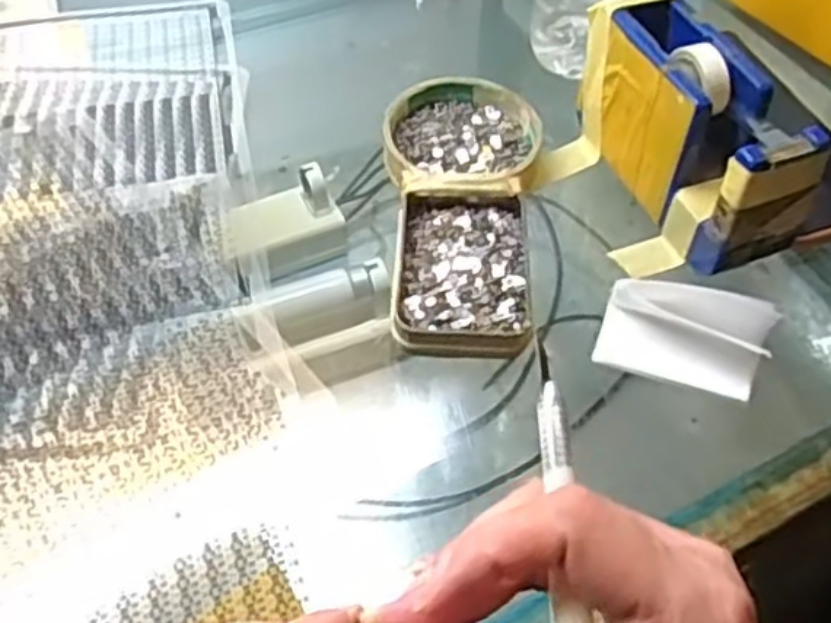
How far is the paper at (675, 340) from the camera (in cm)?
38.7
